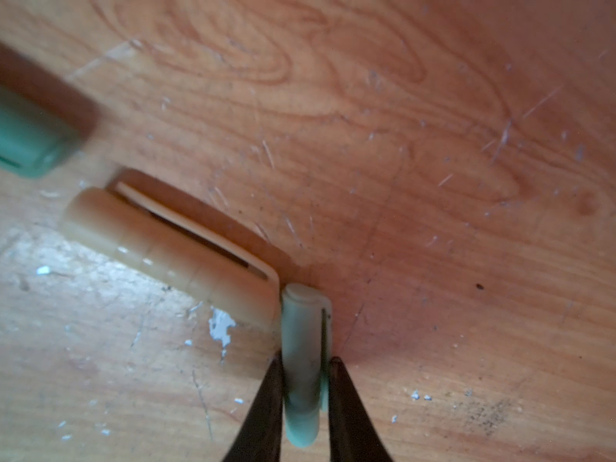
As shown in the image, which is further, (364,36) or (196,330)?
(196,330)

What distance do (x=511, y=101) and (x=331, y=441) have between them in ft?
0.373

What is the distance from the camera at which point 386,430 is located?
120mm

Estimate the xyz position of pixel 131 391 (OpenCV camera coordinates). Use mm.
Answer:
(-62, 52, 91)

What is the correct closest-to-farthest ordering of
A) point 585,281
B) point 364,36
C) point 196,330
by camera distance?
point 364,36 → point 196,330 → point 585,281

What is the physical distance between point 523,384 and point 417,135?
12.6 centimetres

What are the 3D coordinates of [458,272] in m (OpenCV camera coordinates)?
(0.056, 0.014, 0.097)

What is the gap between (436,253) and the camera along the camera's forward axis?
0.093 metres

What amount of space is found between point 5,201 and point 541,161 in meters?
0.161

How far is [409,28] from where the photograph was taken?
69 mm

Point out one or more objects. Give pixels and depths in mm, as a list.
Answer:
- pale mint pen cap [301, 340]: 82 mm

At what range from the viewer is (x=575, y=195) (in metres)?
0.095

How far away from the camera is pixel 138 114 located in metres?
0.065

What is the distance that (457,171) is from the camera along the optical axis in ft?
0.276

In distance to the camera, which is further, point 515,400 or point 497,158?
point 515,400

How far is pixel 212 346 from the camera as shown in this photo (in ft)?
0.298

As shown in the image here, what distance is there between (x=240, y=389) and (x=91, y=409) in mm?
50

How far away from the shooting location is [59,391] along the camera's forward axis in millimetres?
87
